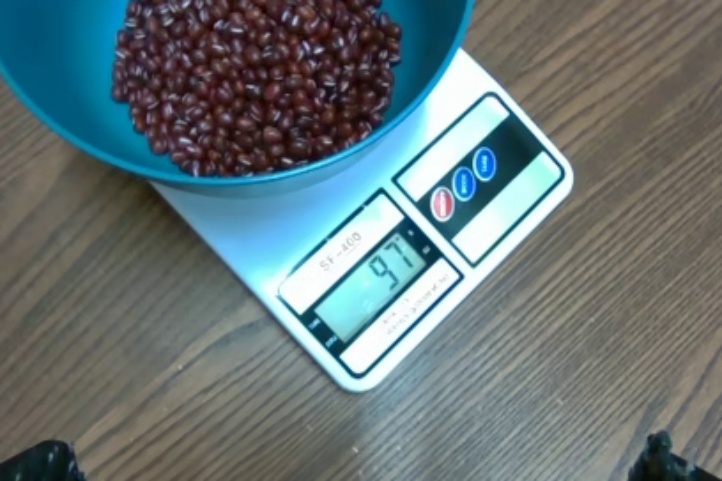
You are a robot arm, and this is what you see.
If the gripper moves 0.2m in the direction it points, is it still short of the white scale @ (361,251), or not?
No.
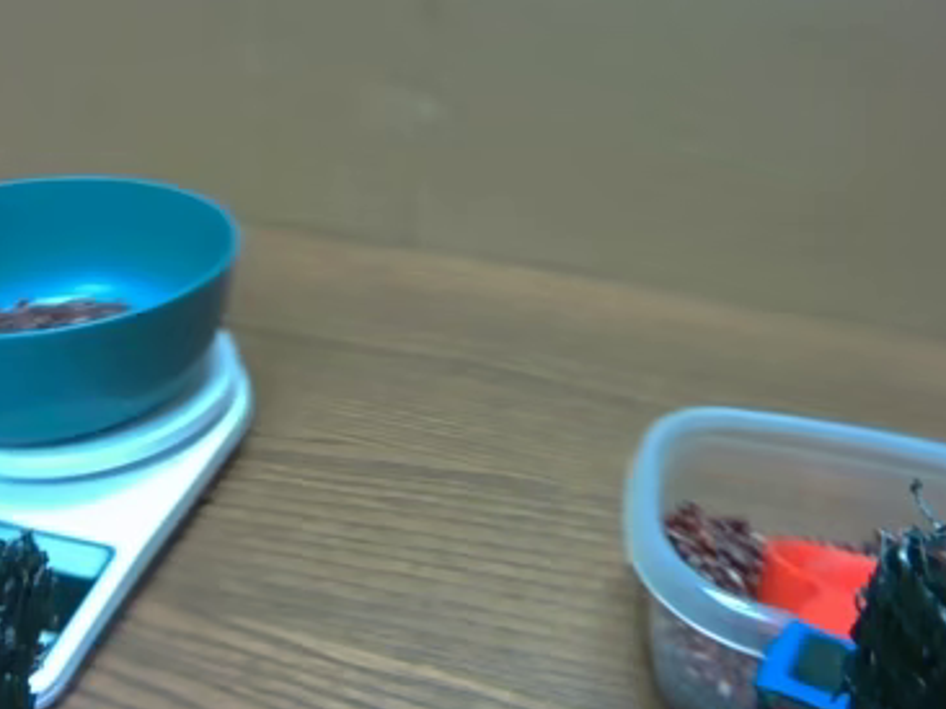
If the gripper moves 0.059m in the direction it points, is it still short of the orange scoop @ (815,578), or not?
Yes.
